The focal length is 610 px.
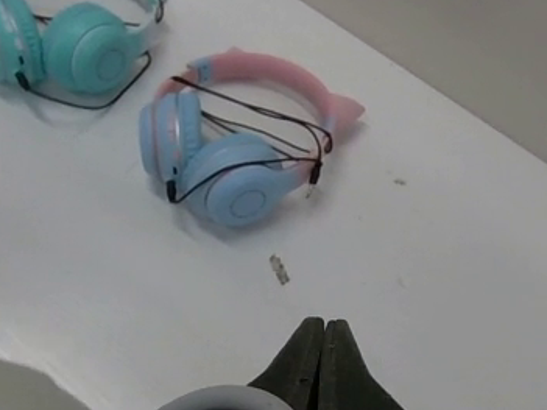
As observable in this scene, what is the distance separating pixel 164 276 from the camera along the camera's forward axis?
21.50 inches

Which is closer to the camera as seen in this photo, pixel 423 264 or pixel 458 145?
pixel 423 264

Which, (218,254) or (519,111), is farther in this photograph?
(519,111)

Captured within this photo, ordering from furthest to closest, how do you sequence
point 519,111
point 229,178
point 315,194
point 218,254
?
point 519,111
point 315,194
point 218,254
point 229,178

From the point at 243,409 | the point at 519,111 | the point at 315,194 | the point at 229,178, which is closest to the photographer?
the point at 243,409

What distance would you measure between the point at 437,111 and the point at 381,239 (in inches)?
7.58

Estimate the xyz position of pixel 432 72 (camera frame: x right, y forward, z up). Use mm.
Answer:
(183, 701, 152)

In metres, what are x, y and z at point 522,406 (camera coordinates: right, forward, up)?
(0.220, 0.507, -0.177)

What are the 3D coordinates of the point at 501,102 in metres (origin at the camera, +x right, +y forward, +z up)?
(0.251, 0.661, 0.114)

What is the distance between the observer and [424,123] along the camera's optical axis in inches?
26.75

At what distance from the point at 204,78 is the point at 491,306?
371 mm

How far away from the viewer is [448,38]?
0.658 m

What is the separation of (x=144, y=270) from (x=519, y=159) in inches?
16.55

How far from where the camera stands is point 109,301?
0.528 meters

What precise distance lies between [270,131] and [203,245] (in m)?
0.144

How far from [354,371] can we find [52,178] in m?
0.536

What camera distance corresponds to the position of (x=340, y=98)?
0.631 metres

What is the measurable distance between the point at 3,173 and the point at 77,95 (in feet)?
0.355

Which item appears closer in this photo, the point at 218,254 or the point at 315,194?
the point at 218,254

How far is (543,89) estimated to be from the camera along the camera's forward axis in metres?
0.615

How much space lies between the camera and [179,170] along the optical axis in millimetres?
547

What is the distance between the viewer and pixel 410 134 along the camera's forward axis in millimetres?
668

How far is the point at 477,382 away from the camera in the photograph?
0.515 meters
